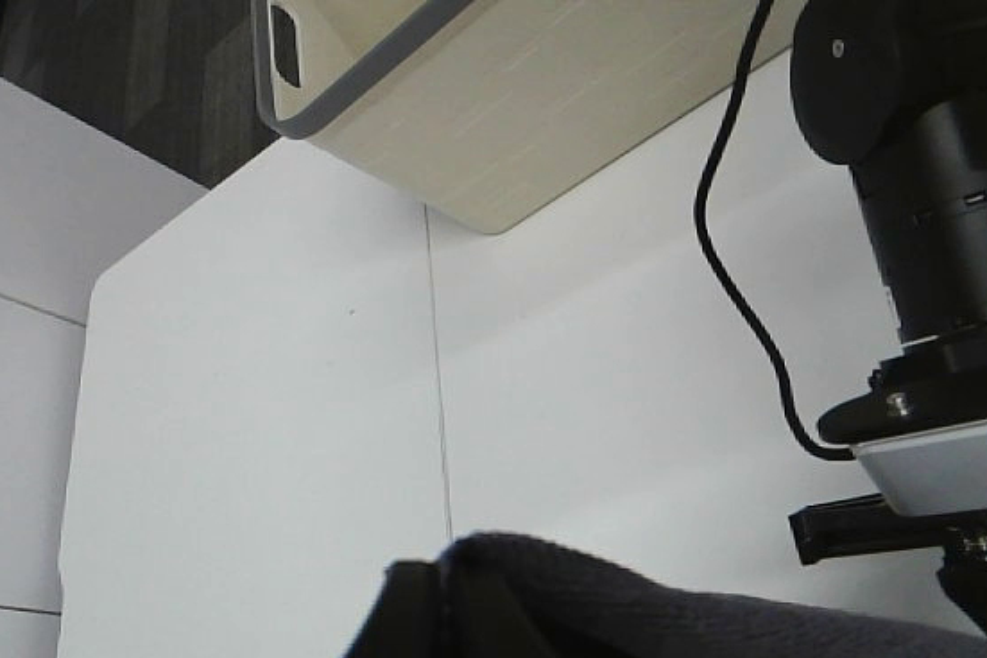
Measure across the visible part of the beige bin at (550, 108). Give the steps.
Physical span ≈ 28.8 cm
Opposite edges: (262, 117), (679, 117)
Span in the image = 679 − 262 = 417 px
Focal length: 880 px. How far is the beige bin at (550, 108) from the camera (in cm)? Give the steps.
Distance from the camera = focal length × physical span / span in the image = 880 × 28.8 / 417 = 60.8 cm
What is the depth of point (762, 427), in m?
0.517
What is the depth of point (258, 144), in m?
2.626
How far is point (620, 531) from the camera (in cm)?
56.0
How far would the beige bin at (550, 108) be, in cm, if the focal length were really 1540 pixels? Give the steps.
Distance from the camera = focal length × physical span / span in the image = 1540 × 28.8 / 417 = 106.4 cm
